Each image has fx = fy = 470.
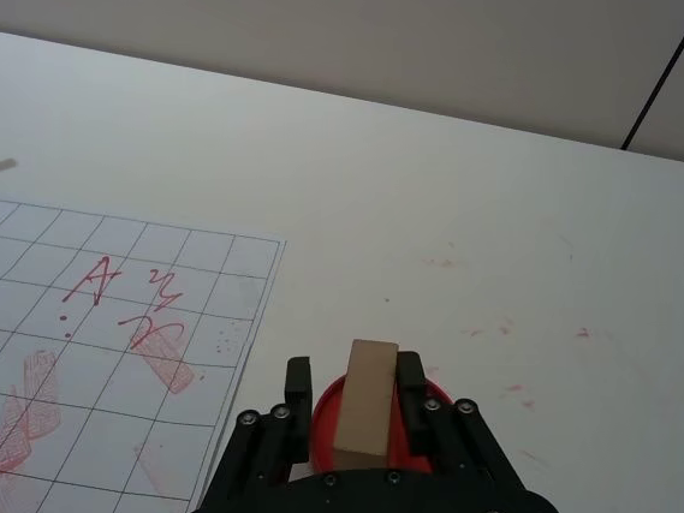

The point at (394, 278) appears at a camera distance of 284 millimetres.
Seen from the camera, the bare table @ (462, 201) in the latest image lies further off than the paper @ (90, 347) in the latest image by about 102 millimetres.
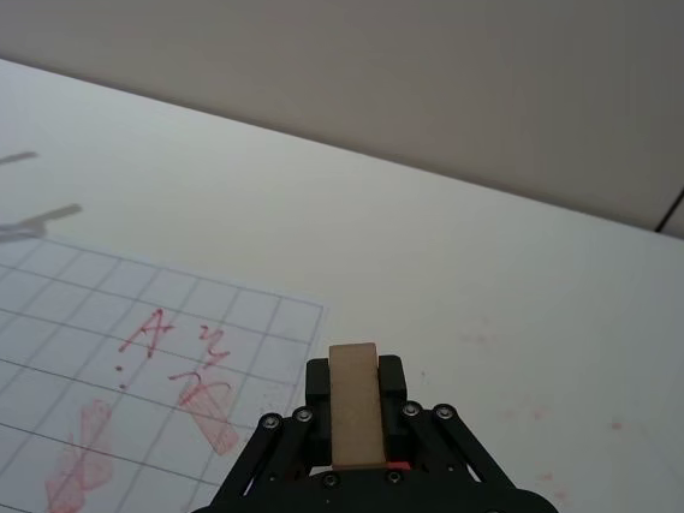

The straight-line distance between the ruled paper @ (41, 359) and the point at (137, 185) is 157 millimetres.
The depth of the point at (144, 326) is 279 millimetres.
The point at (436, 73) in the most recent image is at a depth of 416 millimetres.
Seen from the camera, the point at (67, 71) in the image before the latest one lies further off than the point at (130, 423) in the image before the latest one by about 182 millimetres.
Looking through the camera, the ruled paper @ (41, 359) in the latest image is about 255 millimetres away.
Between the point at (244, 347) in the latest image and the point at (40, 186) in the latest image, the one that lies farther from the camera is the point at (40, 186) in the latest image.
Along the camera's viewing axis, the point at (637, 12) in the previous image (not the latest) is 366 millimetres out.
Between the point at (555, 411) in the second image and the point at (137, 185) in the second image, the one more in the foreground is the point at (555, 411) in the second image.
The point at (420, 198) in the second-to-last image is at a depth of 333 millimetres.
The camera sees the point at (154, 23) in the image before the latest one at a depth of 425 millimetres.
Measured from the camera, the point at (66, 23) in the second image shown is 460 millimetres away.
